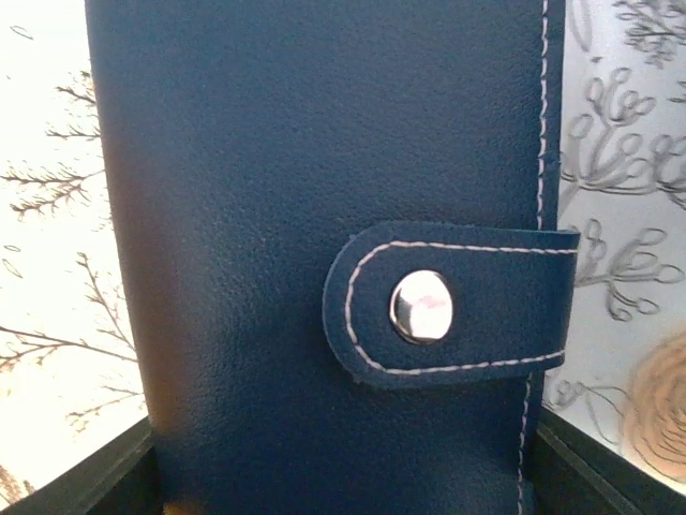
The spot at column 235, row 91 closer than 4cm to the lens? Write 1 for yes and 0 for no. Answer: 0
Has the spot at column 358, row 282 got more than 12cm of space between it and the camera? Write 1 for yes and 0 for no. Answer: 0
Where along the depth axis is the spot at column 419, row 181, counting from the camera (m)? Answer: around 0.064m
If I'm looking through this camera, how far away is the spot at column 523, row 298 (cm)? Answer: around 6.6cm
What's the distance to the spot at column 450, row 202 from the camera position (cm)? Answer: around 6.5cm
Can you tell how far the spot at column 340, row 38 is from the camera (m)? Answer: around 0.061m
